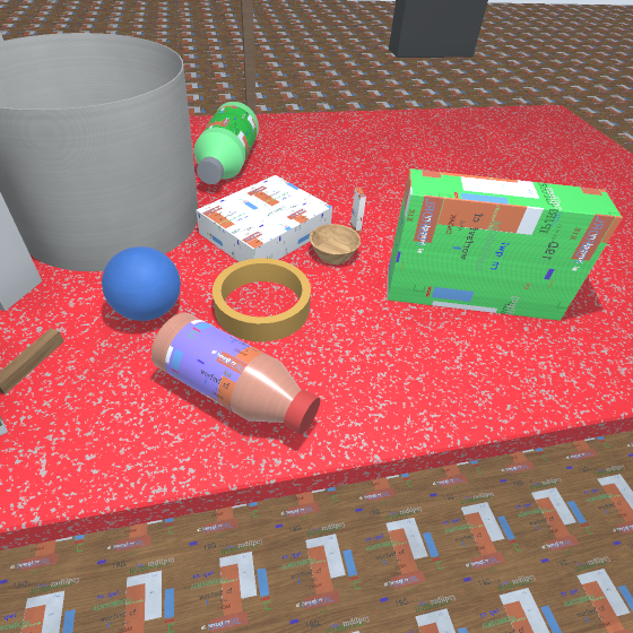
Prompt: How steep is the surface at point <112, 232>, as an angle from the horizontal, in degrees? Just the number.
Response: 88

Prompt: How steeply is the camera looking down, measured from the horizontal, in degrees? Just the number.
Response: 45

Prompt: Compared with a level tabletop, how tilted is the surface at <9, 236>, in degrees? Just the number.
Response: 90

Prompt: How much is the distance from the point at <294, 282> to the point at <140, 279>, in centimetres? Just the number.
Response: 15

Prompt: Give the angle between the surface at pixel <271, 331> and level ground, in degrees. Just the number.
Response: 90

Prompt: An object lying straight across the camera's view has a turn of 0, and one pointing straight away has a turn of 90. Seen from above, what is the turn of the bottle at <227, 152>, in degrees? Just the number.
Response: 84

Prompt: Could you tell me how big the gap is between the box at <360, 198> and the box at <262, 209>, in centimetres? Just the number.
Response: 3

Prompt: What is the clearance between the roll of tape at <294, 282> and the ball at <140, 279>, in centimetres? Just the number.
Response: 3

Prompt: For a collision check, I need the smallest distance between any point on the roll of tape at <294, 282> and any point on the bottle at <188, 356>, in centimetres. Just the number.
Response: 2

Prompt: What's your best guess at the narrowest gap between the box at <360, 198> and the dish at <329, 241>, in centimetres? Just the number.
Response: 2

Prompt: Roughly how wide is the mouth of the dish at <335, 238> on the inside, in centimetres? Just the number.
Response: 5

